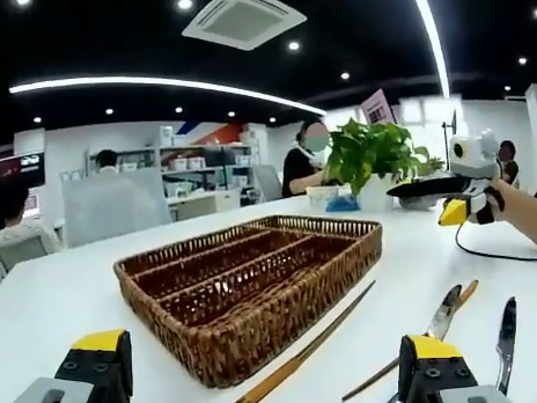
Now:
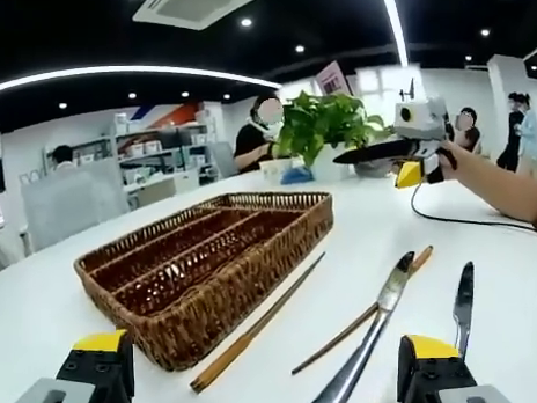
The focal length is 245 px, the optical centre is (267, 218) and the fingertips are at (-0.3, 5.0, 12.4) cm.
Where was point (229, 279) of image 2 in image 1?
[286, 300]
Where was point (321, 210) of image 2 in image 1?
[371, 239]
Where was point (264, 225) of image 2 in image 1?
[314, 249]
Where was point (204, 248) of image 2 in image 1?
[255, 266]
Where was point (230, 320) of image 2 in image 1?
[280, 341]
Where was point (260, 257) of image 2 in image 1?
[316, 280]
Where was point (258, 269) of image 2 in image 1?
[313, 292]
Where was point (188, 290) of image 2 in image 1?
[235, 306]
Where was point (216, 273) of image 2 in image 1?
[266, 293]
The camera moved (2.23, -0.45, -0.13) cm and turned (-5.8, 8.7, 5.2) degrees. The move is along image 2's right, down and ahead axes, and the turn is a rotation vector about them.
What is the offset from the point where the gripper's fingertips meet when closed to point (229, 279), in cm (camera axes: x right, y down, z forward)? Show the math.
In image 1: (286, 300)
Lens distortion: too large to triangulate
Estimated depth ≈ 19.2 cm
Right of the camera ≈ -3.1 cm
Down from the camera ≈ 5.0 cm
Offset = (right, down, depth) - fingertips = (-3.1, 5.0, 19.2) - (-0.3, 5.0, 12.4) = (-2.8, 0.0, 6.8) cm
If I closed now, would that point be between the fingertips? no
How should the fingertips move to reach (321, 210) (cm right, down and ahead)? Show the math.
In image 1: (371, 239)
Lens distortion: small
Corrected for the turn = (371, 239) rotated by (5.8, -8.7, -5.2) degrees = (330, 206)
Parallax in x = 330 - 321 = 9 px, too small to triangulate
Estimated depth ≈ 34.8 cm
Right of the camera = (x - centre x) * depth / focal length = (321 - 267) * 34.8 / 245 = 7.7 cm
Down from the camera = (y - centre y) * depth / focal length = (210 - 218) * 34.8 / 245 = -1.1 cm
Offset = (right, down, depth) - fingertips = (7.7, -1.1, 34.8) - (-0.3, 5.0, 12.4) = (8.0, -6.1, 22.4) cm
If I closed now, would that point be between the fingertips? no
